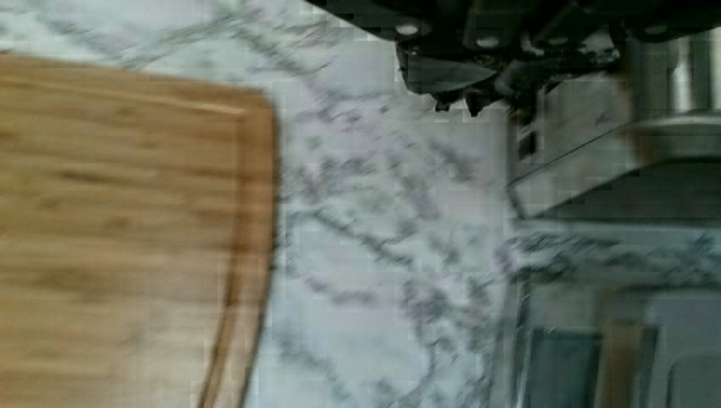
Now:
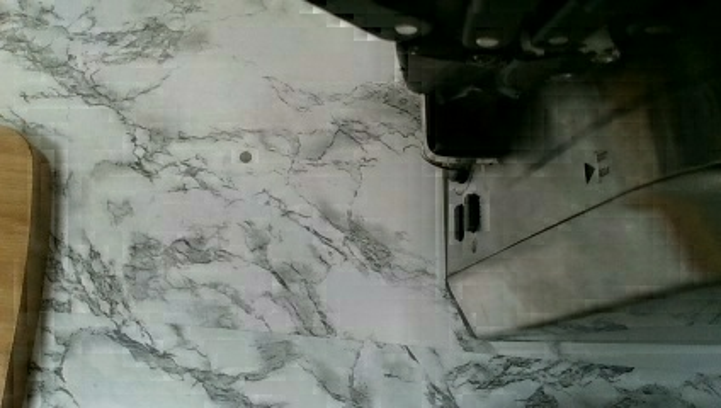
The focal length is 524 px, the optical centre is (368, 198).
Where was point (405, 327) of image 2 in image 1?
[481, 215]
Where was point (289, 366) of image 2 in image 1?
[414, 235]
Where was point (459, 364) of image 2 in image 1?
[511, 238]
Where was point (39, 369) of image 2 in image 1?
[277, 235]
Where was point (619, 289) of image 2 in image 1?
[608, 176]
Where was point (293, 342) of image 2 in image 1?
[415, 222]
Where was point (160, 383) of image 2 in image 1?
[344, 240]
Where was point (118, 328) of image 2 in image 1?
[317, 212]
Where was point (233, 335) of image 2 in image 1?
[382, 218]
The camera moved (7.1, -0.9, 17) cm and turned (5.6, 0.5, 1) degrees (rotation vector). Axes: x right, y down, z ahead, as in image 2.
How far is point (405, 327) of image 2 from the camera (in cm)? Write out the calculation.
In image 1: (481, 215)
Lens distortion: small
Corrected for the turn = (481, 215) rotated by (-5.6, -0.5, -1) degrees = (478, 265)
Parallax in x = 478 - 405 = 73 px
Pixels from centre = 478 - 368 = 110 px
Depth = (focal length · move right - pixels from centre · move ahead) / parallax = (524 · 7.1 - 110 · 17) / 73 = (3720.4 - 1870) / 73 = 1850.4 / 73 = 25.3 cm
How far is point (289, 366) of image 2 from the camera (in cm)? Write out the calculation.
In image 1: (414, 235)
Lens distortion: small
Corrected for the turn = (414, 235) rotated by (-5.6, -0.5, -1) degrees = (411, 286)
Parallax in x = 411 - 289 = 122 px
Pixels from centre = 411 - 368 = 43 px
Depth = (focal length · move right - pixels from centre · move ahead) / parallax = (524 · 7.1 - 43 · 17) / 122 = (3720.4 - 731) / 122 = 2989.4 / 122 = 24.5 cm
